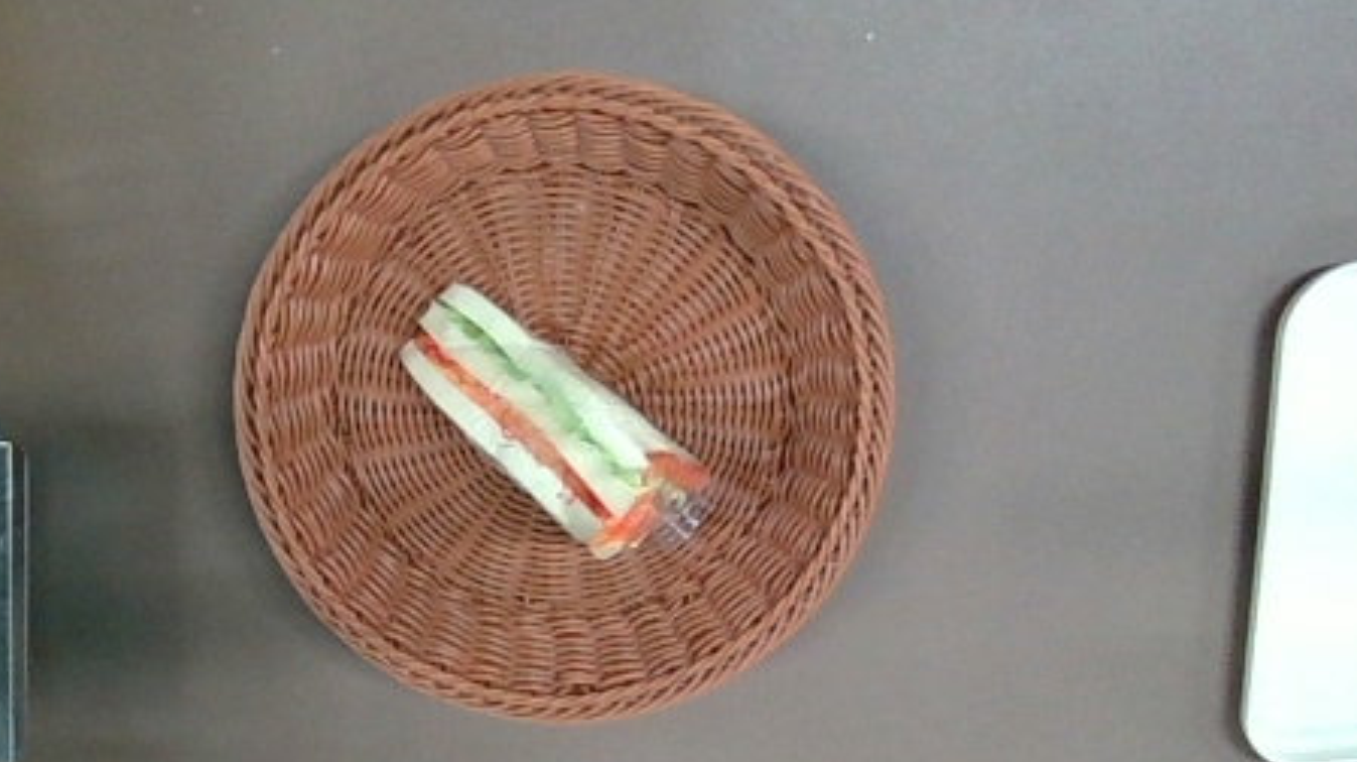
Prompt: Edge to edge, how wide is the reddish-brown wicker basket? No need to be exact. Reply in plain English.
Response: The estimated width of the reddish-brown wicker basket is 293 mm.

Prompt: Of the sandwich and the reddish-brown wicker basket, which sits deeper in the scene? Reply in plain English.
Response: Given the sandwich and the reddish-brown wicker basket, the farther one from the lens is the reddish-brown wicker basket.

